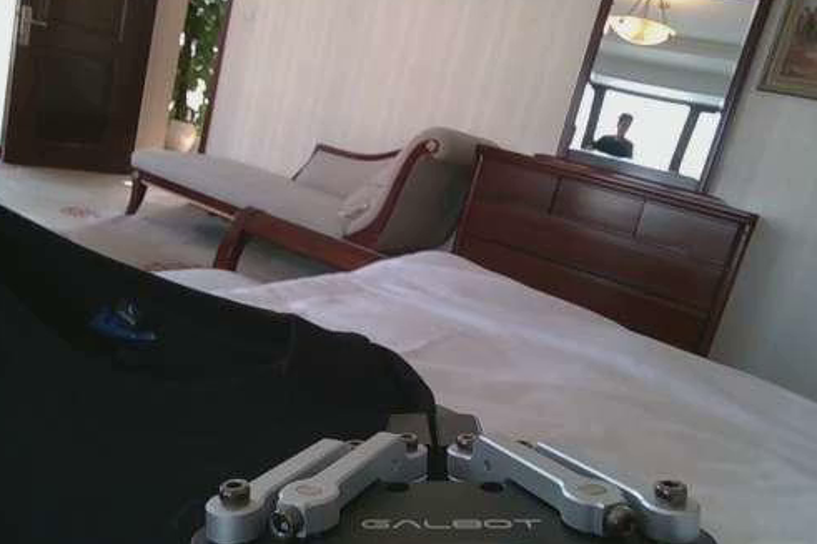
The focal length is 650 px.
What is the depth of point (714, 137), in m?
2.813
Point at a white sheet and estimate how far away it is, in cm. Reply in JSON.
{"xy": [816, 496], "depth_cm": 64.3}
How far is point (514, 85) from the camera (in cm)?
328.4
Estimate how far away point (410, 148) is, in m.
2.777
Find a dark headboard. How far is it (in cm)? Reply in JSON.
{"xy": [643, 253], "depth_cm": 257.6}
